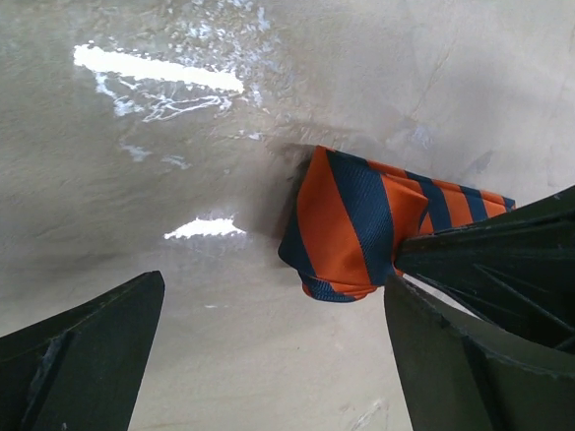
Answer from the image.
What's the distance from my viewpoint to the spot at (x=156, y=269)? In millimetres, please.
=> The spot at (x=156, y=269) sits about 173 millimetres away.
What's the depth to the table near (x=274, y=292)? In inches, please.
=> I'd say 8.4 inches.
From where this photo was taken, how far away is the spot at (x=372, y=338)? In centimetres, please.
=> Depth: 27.7 centimetres.
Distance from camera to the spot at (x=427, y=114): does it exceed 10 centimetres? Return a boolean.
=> true
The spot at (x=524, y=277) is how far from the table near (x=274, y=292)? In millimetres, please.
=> They're about 123 millimetres apart.
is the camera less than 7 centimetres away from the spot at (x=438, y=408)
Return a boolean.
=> false
